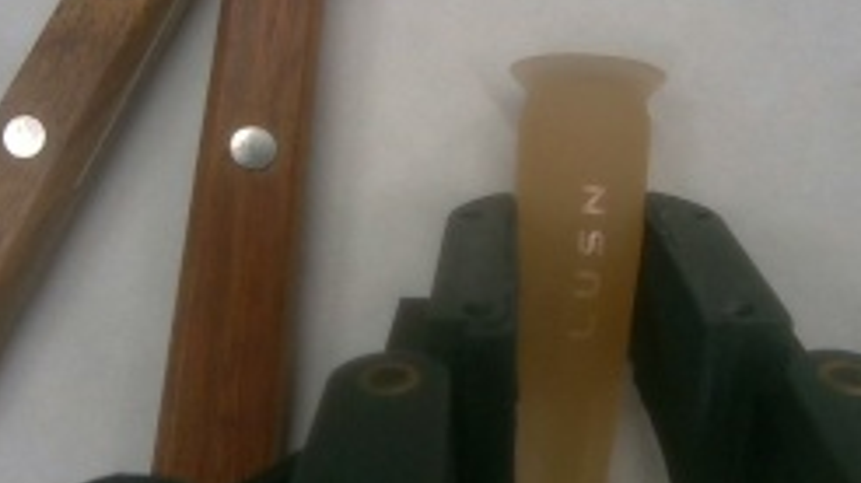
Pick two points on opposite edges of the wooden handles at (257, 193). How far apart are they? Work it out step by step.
Real span ~ 1.4 cm
Endpoints: (194, 185), (301, 199)
Span in pixels = sqrt((301 - 194)**2 + (199 - 185)**2) = 108 px
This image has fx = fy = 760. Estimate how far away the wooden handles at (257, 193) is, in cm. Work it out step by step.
Depth = focal length * real span / span in pixels = 760 * 1.4 / 108 = 9.9 cm
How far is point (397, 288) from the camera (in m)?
0.112
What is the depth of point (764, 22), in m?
0.114
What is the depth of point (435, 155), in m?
0.114
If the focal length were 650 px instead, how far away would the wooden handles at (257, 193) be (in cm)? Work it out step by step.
Depth = focal length * real span / span in pixels = 650 * 1.4 / 108 = 8.4 cm
